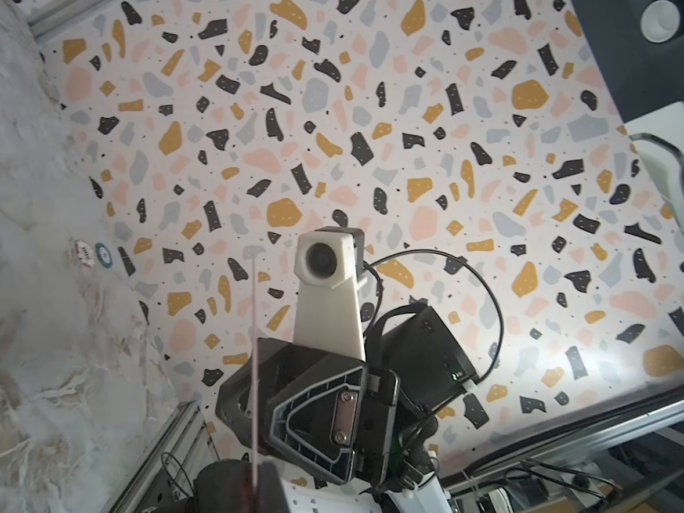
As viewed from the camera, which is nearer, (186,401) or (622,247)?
(186,401)

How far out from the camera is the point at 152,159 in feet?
2.280

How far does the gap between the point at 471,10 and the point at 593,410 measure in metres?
0.705

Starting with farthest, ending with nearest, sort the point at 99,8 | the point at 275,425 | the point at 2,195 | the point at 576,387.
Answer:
the point at 576,387, the point at 99,8, the point at 2,195, the point at 275,425

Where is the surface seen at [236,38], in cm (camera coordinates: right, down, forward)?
(-20.4, -38.5, 72.0)

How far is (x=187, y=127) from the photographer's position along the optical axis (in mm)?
708

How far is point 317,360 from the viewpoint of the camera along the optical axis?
251mm

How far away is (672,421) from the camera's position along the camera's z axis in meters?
0.765

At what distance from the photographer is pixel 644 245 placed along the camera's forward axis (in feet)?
2.760

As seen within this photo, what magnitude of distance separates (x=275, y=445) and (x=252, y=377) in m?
0.031

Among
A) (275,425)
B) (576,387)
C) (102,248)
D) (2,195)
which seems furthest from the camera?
(576,387)

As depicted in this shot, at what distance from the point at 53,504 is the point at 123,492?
0.367 feet

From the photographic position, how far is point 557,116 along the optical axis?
83.2cm

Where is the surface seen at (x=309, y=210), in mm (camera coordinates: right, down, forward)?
(-70, -80, 757)

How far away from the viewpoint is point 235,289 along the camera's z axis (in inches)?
28.70

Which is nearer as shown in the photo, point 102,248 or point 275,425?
point 275,425

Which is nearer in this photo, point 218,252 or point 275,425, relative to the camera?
point 275,425

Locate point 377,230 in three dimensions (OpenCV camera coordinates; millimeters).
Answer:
(58, -45, 780)

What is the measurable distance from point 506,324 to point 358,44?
1.828 ft

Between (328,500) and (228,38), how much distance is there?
0.729m

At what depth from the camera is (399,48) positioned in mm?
778

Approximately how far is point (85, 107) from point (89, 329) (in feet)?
1.500

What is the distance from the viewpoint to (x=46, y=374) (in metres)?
0.335
